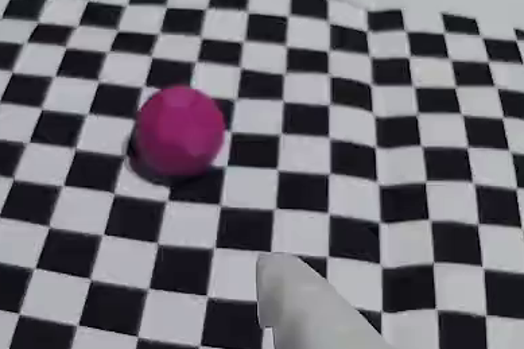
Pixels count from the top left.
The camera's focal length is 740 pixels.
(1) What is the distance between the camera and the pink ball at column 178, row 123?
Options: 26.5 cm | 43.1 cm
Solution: 26.5 cm
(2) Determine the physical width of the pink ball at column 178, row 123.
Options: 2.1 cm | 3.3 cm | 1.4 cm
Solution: 3.3 cm
